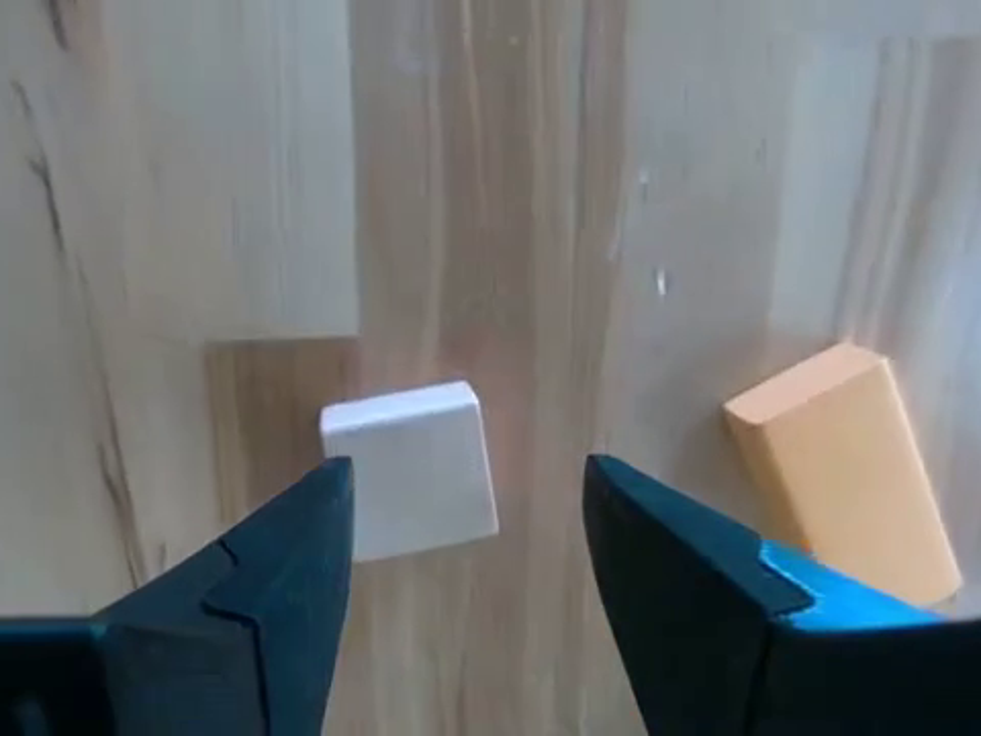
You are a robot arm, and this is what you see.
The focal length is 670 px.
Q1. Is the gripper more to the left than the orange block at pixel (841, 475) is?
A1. Yes

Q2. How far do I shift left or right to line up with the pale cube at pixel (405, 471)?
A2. 1.2 cm left

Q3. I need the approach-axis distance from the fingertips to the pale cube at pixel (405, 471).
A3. 2.2 cm

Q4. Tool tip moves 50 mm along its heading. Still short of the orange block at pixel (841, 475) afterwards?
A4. No

